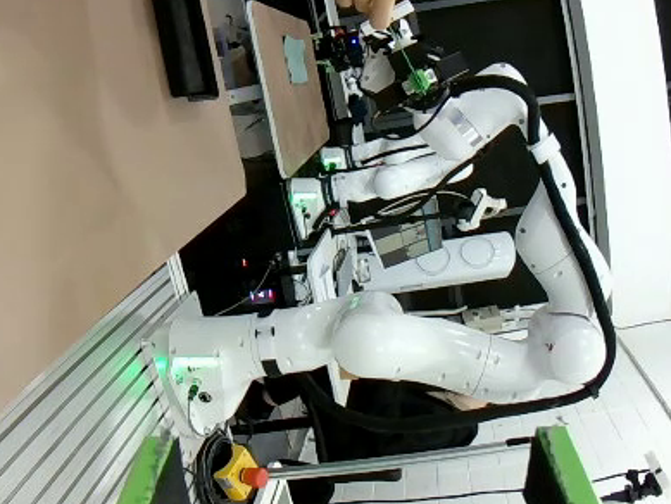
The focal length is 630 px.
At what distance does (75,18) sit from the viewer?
0.604 m

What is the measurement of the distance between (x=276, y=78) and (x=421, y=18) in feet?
9.135

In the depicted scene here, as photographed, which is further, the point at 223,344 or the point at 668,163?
the point at 668,163

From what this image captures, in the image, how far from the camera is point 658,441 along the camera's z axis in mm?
3338

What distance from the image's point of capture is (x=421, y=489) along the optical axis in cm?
351.4

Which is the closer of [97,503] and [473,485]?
[97,503]

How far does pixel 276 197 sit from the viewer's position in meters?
2.051

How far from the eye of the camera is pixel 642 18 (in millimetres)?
4068

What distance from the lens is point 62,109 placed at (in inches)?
22.44

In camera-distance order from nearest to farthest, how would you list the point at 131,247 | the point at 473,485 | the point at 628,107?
the point at 131,247 → the point at 473,485 → the point at 628,107

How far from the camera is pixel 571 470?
4.89 inches

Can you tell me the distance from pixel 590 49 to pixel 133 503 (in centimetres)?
476.4

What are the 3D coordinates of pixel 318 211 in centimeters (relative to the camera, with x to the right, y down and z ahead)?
(-6.1, -14.3, 219.6)

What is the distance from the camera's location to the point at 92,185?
0.613 metres

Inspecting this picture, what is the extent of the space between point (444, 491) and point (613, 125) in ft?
9.610

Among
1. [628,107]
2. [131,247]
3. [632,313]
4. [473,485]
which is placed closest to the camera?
[131,247]

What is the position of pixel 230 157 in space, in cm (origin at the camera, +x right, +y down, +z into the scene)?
(-18.5, -16.5, 107.9)

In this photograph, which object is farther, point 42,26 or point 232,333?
point 232,333

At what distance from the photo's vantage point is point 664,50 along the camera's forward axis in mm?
4301

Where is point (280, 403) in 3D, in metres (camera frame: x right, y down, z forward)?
(-0.248, 0.669, 2.718)

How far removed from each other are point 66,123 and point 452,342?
0.618 meters

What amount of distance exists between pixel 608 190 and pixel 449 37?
170.0cm

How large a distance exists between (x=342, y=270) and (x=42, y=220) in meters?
2.060
